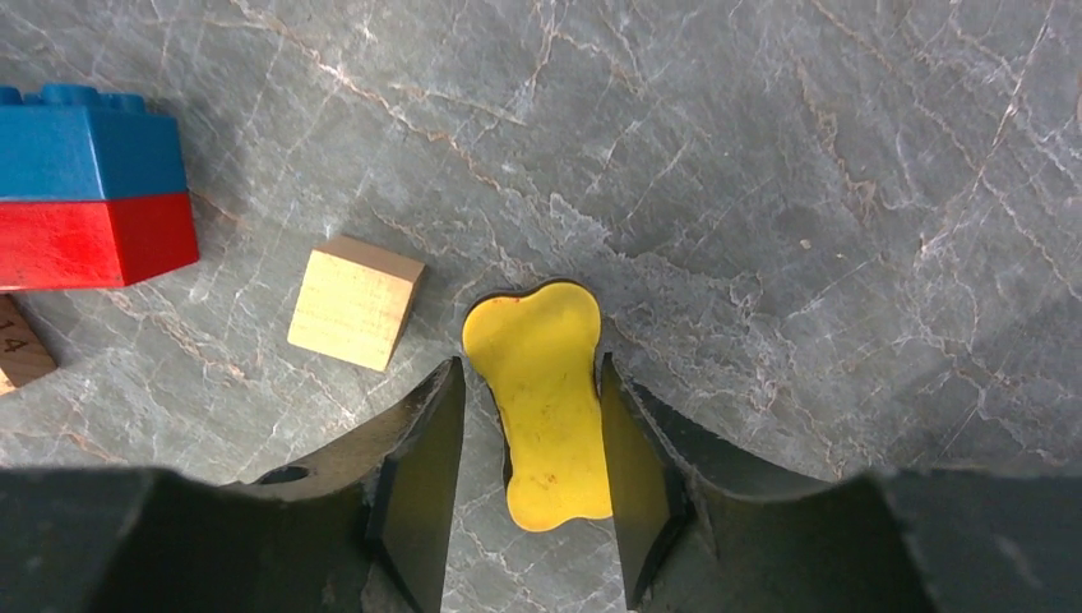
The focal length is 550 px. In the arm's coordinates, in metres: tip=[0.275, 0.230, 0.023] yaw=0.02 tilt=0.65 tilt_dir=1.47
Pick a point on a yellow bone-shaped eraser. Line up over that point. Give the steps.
Yellow bone-shaped eraser: at (549, 402)
Where the gripper would land: (532, 370)
Gap right in the picture: about 0.005 m
Gap up in the picture: about -0.007 m
Picture right, in the arm's axes = (cos(yaw), sin(yaw)) = (cos(0.02), sin(0.02)) = (1.000, 0.020)
Picture up, in the arm's axes = (-sin(yaw), cos(yaw)) = (-0.020, 1.000)
Move = gap right * picture right + gap up * picture up = 0.005 * (1.000, 0.020) + (-0.007) * (-0.020, 1.000) = (0.005, -0.007) m
New position = tip + move = (0.275, 0.230) + (0.005, -0.007) = (0.280, 0.223) m
Length of the move = sqrt(0.005^2 + (-0.007)^2) = 0.009 m
Lined up before the move (within 0.02 m)? 0.009 < 0.02, so yes
